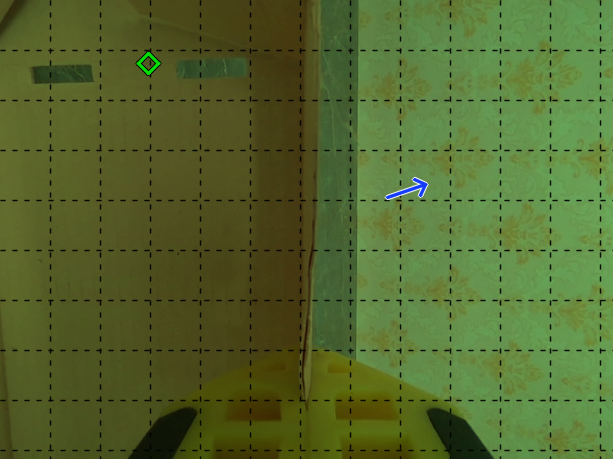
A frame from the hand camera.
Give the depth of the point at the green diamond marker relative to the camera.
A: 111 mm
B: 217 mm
A: 111 mm
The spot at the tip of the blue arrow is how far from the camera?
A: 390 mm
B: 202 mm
A: 390 mm
